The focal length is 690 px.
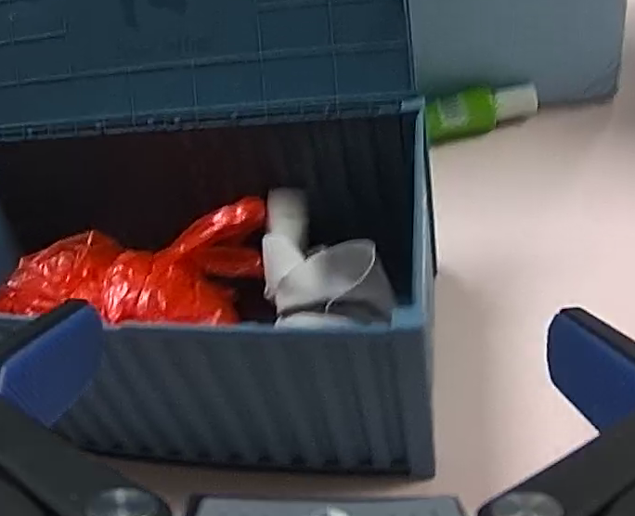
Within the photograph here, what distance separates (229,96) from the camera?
26.9 cm

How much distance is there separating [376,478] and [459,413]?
43mm

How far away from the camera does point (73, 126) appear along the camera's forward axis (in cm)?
28.8

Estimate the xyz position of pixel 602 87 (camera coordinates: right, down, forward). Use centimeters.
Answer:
(17.3, -9.8, 38.3)

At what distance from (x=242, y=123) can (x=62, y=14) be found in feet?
0.31

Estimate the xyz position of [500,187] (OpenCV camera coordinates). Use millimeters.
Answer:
(97, -36, 355)

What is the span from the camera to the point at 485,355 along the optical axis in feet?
0.94

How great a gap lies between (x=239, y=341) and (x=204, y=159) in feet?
0.37

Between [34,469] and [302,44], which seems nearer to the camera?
[34,469]

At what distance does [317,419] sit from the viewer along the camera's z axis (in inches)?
8.93

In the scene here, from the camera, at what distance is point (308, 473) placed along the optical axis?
261 millimetres

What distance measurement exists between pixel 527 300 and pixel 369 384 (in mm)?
124

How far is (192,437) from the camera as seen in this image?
0.25 m

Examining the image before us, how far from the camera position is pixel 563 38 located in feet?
1.18

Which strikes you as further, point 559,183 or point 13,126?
point 559,183

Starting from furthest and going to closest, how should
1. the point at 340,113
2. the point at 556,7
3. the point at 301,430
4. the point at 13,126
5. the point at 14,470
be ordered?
1. the point at 556,7
2. the point at 13,126
3. the point at 340,113
4. the point at 301,430
5. the point at 14,470

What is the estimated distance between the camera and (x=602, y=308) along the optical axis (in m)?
0.29

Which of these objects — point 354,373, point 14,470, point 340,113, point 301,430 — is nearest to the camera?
point 14,470

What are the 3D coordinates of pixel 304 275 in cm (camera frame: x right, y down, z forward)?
(-0.5, 0.7, 26.4)

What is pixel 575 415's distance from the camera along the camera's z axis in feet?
0.84

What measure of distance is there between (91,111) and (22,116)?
38 mm

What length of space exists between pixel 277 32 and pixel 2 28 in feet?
0.43

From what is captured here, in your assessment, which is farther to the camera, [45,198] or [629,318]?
[45,198]
